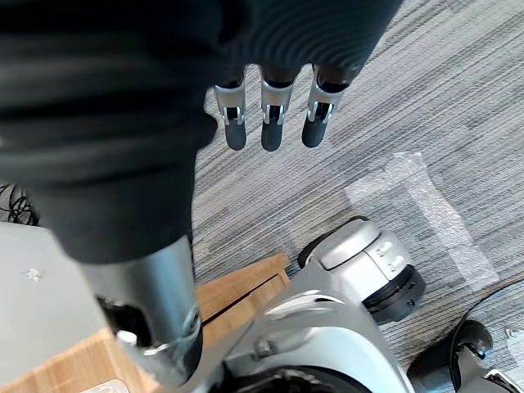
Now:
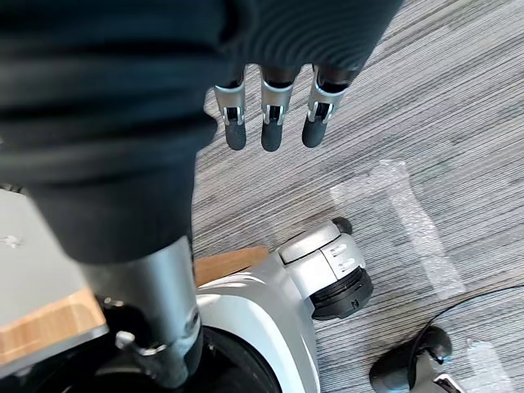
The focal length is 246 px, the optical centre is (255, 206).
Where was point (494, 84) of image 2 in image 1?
[505, 62]
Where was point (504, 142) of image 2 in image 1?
[522, 121]
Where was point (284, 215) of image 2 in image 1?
[300, 220]
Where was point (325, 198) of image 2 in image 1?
[340, 198]
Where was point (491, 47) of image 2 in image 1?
[497, 24]
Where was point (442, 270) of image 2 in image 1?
[472, 260]
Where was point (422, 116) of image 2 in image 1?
[433, 104]
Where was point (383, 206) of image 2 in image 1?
[403, 201]
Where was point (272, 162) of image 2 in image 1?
[282, 168]
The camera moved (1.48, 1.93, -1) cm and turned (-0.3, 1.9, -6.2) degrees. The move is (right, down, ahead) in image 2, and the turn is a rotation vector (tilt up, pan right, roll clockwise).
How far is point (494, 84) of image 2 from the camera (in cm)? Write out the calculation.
In image 1: (505, 62)
Lens distortion: too large to triangulate
Estimated depth: about 53.0 cm
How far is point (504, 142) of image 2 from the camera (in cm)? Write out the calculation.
In image 1: (522, 121)
Lens distortion: too large to triangulate
Estimated depth: about 52.6 cm
